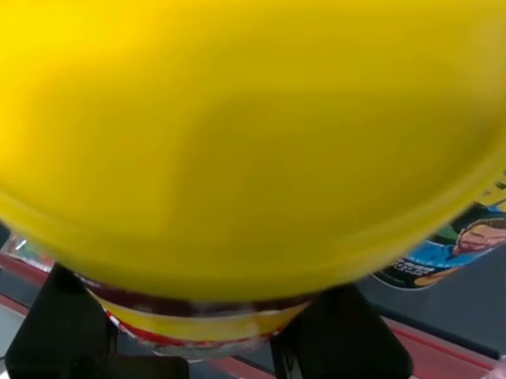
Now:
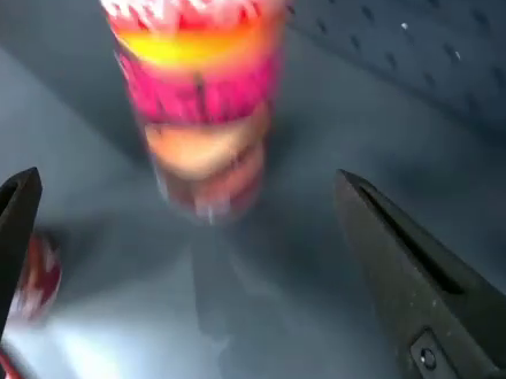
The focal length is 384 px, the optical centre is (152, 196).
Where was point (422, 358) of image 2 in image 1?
on the gripper
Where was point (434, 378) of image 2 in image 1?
on the gripper
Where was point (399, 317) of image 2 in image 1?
on the gripper
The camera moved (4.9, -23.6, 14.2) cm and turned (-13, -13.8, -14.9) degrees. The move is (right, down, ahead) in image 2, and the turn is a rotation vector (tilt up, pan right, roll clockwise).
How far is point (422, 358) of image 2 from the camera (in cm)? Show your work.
Same point in image 1: it moves with the camera, so can't triangulate
Depth by eye ≈ 8.1 cm
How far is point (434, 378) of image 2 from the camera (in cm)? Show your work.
Same point in image 1: it moves with the camera, so can't triangulate
Depth by eye ≈ 7.8 cm
